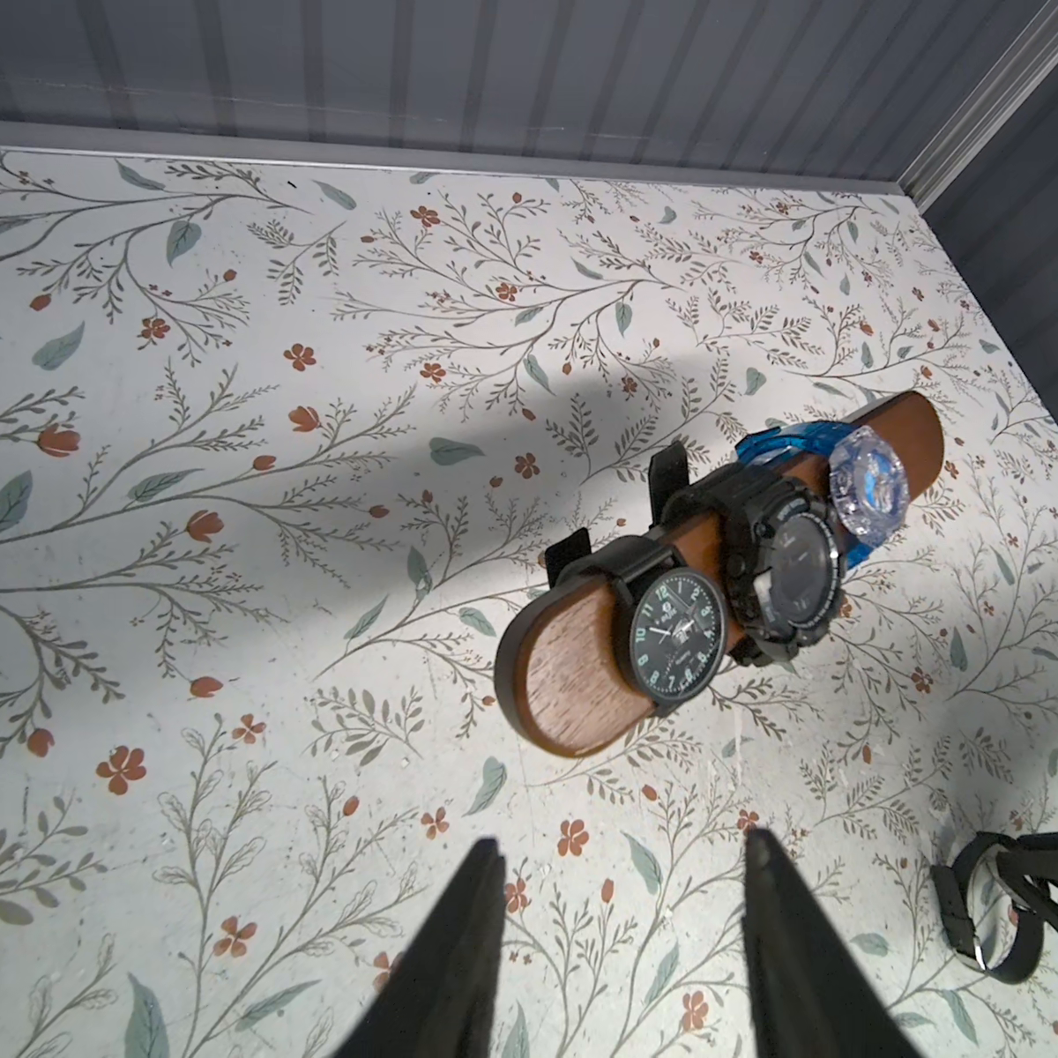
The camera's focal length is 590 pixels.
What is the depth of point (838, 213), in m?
0.64
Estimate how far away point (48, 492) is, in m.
0.27
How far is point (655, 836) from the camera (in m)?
0.31
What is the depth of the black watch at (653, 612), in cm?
18.6
